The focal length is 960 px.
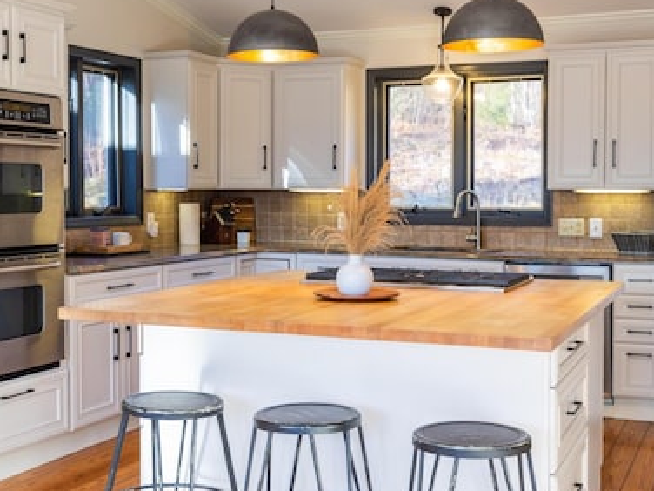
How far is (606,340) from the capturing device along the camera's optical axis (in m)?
5.37

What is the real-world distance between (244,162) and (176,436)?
3.14 meters

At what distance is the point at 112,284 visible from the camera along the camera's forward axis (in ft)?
15.6

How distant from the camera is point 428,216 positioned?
6.34m

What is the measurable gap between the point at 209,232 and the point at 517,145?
2116mm

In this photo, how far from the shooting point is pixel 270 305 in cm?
322

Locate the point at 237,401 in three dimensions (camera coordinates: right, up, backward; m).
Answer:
(-0.31, -0.53, -3.30)

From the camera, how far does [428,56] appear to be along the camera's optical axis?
20.4ft

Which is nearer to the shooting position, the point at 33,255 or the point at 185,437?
the point at 185,437

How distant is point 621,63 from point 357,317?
322 cm

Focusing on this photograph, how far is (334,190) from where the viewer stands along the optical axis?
6.37m

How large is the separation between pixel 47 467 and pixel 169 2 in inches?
120

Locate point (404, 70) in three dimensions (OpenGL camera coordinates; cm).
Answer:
(51, 115, -632)

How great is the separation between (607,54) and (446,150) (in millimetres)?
1244

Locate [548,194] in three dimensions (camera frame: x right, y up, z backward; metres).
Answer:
(1.37, 0.32, -6.00)

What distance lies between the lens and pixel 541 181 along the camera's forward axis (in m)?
6.05

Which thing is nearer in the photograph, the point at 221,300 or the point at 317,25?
the point at 221,300

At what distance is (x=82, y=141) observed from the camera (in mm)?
5477

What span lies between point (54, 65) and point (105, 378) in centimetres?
155

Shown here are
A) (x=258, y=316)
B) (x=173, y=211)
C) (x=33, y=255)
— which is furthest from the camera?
(x=173, y=211)

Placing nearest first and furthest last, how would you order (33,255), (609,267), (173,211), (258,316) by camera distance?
(258,316) < (33,255) < (609,267) < (173,211)

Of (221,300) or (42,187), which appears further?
(42,187)

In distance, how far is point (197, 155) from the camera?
603 cm
